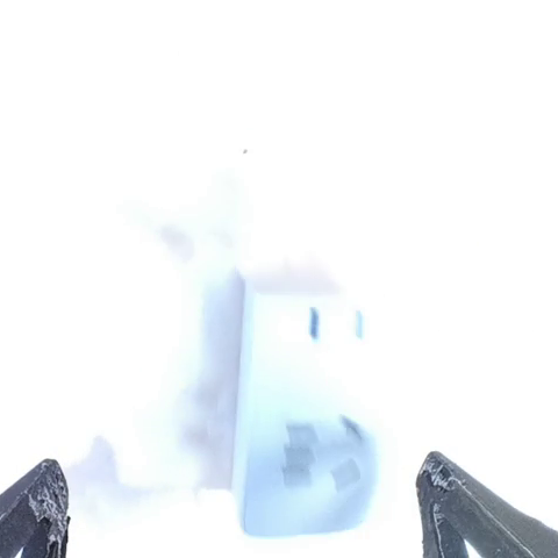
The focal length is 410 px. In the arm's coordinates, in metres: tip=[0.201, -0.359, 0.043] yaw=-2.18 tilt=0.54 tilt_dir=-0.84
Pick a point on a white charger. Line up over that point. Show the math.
White charger: pixel (306, 459)
Going straight down, the gripper lands at: (225, 441)
Error right in the image ≈ 0.018 m
Error up in the image ≈ 0.002 m
Image right, in the arm's axes = (cos(yaw), sin(yaw)) = (cos(-2.18), sin(-2.18)) = (-0.572, -0.820)
Image up, in the arm's axes = (-sin(yaw), cos(yaw)) = (0.820, -0.572)
Move = error right × image right + error up × image up = 0.018 × (-0.572, -0.820) + 0.002 × (0.820, -0.572) = (-0.009, -0.016) m
New position = tip + move = (0.201, -0.359) + (-0.009, -0.016) = (0.192, -0.375) m
Length of the move = √((-0.009)² + (-0.016)²) = 0.018 m
Lined up before moving (within 0.02 m)? 0.018 < 0.02, so yes
